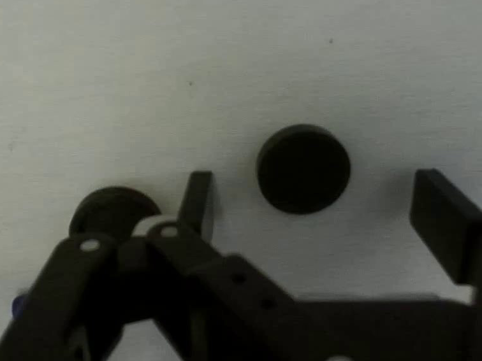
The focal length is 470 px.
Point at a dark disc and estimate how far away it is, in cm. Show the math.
Position in the image: (303, 169)
Endpoints: (269, 203), (335, 137)
Span in the image = sqrt((335 - 269)^2 + (203 - 137)^2) = 93 px
Real span ≈ 3.1 cm
Distance = focal length * real span / span in the image = 470 * 3.1 / 93 = 15.7 cm
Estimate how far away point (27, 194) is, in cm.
15.7
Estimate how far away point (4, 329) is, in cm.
17.8
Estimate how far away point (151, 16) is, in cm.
13.8
